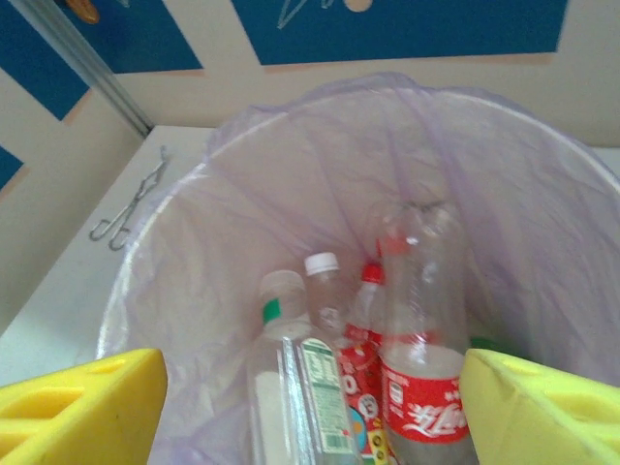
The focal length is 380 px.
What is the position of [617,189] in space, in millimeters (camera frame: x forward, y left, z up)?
(161, -132, 18)

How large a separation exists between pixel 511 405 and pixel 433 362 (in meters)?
0.193

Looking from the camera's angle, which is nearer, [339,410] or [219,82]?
[339,410]

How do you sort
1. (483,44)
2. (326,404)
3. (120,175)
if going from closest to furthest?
(326,404), (483,44), (120,175)

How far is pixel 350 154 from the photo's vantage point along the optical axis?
26.6 cm

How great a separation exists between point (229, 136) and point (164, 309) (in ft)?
0.406

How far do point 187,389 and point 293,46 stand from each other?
496mm

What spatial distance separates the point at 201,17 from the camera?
582 millimetres

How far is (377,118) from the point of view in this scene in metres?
0.240

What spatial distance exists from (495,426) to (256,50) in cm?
62.7

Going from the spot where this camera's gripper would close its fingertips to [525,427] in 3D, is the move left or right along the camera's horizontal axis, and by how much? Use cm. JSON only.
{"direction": "right", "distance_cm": 3.8}

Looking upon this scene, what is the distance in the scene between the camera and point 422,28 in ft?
1.547

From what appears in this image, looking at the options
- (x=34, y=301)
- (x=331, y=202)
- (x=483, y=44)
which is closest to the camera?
(x=331, y=202)

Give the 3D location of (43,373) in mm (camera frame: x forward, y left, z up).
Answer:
(587, 413, -220)

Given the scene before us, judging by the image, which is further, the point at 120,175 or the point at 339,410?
the point at 120,175

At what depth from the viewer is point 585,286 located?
19.5 centimetres

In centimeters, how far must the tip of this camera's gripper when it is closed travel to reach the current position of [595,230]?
16.1

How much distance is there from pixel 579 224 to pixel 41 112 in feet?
2.810

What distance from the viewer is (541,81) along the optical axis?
0.472 metres

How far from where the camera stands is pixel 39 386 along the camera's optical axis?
0.072 metres

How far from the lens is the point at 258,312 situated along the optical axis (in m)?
0.332

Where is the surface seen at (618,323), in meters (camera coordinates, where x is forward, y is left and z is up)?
(0.172, -0.142, -0.041)

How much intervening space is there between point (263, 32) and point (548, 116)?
418mm

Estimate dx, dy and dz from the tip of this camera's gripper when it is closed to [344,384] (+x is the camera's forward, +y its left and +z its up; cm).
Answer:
(20.6, -2.7, -8.6)

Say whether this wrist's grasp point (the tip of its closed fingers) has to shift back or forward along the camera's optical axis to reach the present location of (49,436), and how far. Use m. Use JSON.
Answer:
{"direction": "back", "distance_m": 0.037}

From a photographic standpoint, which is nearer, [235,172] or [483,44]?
[235,172]

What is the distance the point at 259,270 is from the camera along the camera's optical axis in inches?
13.25
